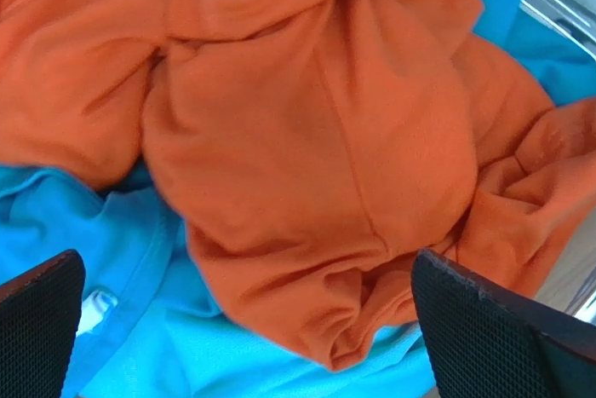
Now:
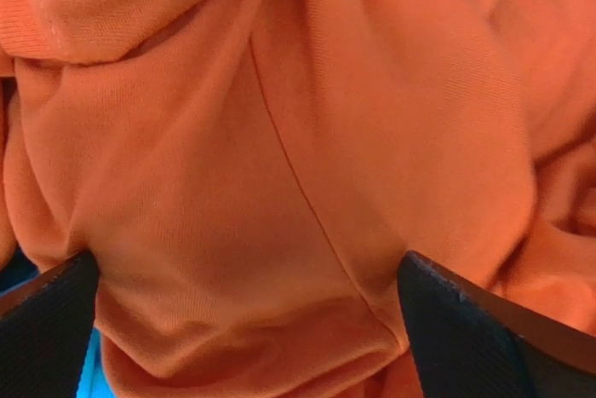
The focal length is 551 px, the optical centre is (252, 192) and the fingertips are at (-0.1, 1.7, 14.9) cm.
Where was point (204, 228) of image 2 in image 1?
[273, 152]
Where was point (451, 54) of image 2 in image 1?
[431, 74]
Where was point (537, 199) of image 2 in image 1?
[478, 180]
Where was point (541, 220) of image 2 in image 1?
[480, 190]
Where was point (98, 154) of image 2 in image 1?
[216, 98]
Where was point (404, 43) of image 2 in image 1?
[406, 65]
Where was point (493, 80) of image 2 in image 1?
[454, 94]
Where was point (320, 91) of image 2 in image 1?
[354, 81]
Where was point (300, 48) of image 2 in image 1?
[344, 56]
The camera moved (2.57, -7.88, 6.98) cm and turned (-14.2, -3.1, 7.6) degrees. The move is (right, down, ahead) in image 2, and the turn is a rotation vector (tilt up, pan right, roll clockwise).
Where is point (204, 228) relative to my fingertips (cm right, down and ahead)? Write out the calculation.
Match in image 1: (273, 152)
Lens distortion: small
Without the rotation = (273, 152) rotated by (14.2, 3.1, -7.6) degrees = (290, 5)
Parallax in y = 5 - 228 = -223 px
Pixels from centre = 5 - 192 = -187 px
Depth = (focal length * move down - pixels from centre * move ahead) / parallax = (551 * (-7.88) - (-187) * 6.98) / (-223) = (-4341.88 - (-1305.26)) / (-223) = -3036.62 / (-223) = 13.6 cm
Right of the camera = (x - centre x) * depth / focal length = (204 - 252) * 13.6 / 551 = -1.2 cm
Down from the camera = (y - centre y) * depth / focal length = (228 - 192) * 13.6 / 551 = 0.9 cm
Offset = (right, down, depth) - fingertips = (-1.2, 0.9, 13.6) - (-0.1, 1.7, 14.9) = (-1.1, -0.8, -1.3) cm
Between the fingers? maybe
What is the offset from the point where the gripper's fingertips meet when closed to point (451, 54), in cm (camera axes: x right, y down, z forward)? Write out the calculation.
Match in image 1: (431, 74)
Lens distortion: small
Without the rotation = (431, 74) rotated by (14.2, 3.1, -7.6) degrees = (455, -113)
Parallax in y = -113 - 54 = -167 px
Pixels from centre = -113 - 192 = -305 px
Depth = (focal length * move down - pixels from centre * move ahead) / parallax = (551 * (-7.88) - (-305) * 6.98) / (-167) = (-4341.88 - (-2128.9)) / (-167) = -2212.98 / (-167) = 13.3 cm
Right of the camera = (x - centre x) * depth / focal length = (451 - 252) * 13.3 / 551 = 4.8 cm
Down from the camera = (y - centre y) * depth / focal length = (54 - 192) * 13.3 / 551 = -3.3 cm
Offset = (right, down, depth) - fingertips = (4.8, -3.3, 13.3) - (-0.1, 1.7, 14.9) = (4.9, -5.0, -1.6) cm
Between the fingers? no
